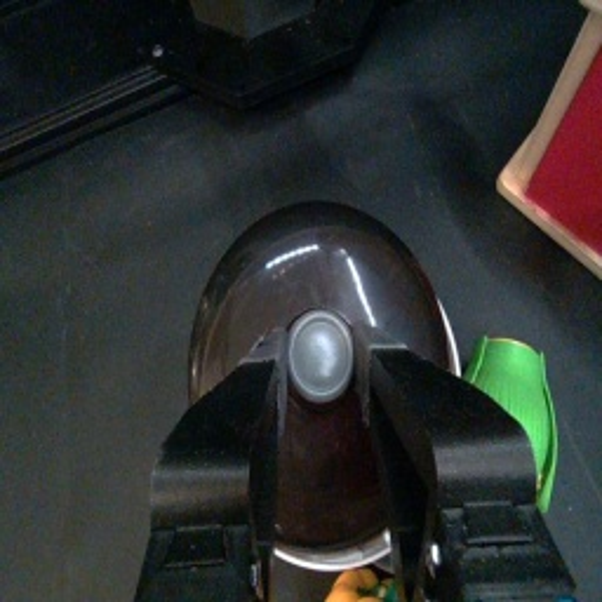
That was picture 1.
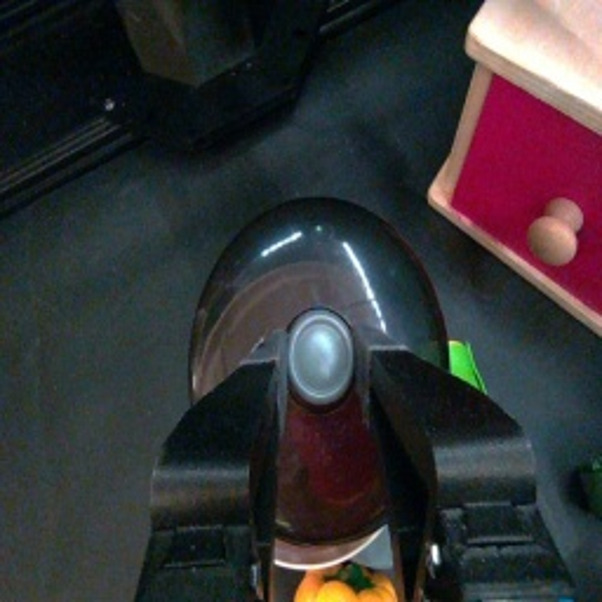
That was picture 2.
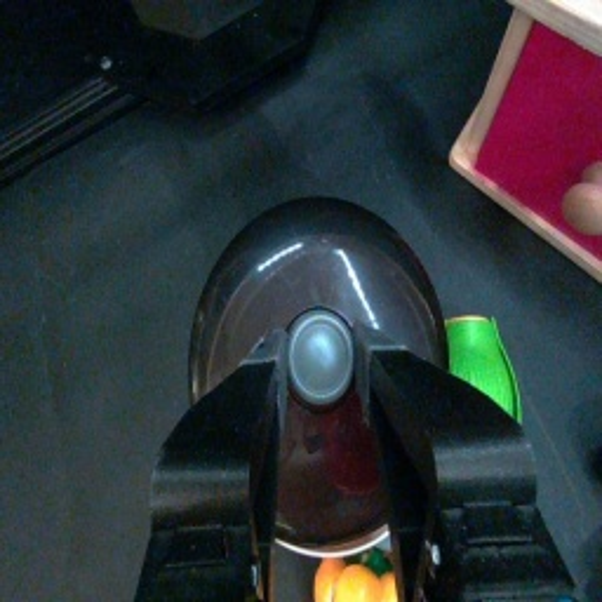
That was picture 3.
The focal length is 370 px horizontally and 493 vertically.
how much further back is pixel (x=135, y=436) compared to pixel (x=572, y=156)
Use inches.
That's about 1.8 inches.
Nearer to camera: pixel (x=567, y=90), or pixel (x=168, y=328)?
It looks like pixel (x=567, y=90) is nearer.
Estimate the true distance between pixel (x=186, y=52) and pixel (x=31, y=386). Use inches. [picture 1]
That's roughly 8.4 inches.
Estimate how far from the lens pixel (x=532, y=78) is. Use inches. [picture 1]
That's 10.7 inches.
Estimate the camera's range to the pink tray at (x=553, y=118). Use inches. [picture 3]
It's roughly 7.4 inches from the lens.
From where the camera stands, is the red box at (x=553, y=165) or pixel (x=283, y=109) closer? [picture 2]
That would be the red box at (x=553, y=165).
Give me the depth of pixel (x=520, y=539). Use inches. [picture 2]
It's roughly 2.6 inches from the lens.
